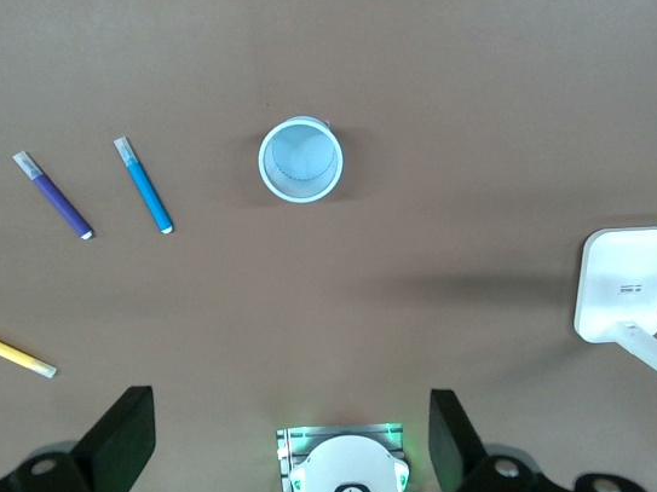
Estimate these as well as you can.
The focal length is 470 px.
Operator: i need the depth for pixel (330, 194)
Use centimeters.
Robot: about 61.1 centimeters
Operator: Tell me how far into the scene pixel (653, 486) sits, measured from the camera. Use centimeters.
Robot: about 78.9 centimeters
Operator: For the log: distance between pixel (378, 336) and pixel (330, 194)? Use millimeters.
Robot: about 223 millimeters
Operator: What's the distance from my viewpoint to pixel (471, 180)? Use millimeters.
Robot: about 607 millimeters
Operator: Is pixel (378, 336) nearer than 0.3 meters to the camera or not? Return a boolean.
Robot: false
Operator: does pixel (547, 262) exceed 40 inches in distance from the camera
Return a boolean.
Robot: false
